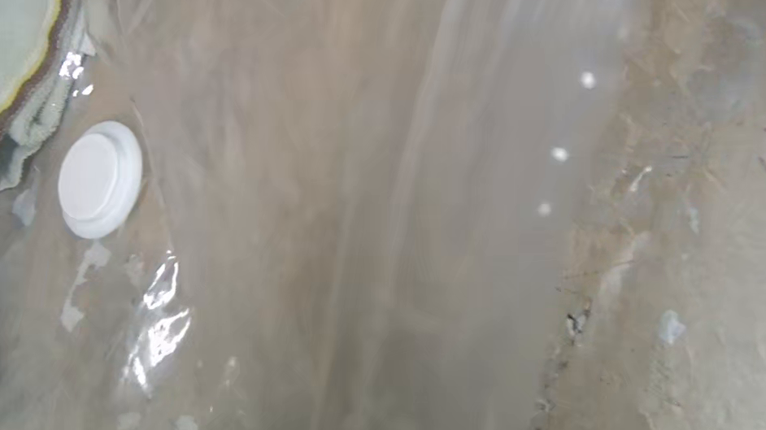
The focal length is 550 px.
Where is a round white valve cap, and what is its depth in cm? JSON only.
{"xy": [99, 173], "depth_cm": 27.4}
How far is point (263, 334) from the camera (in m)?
0.221
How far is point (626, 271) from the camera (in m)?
0.165
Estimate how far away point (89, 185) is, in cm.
27.6
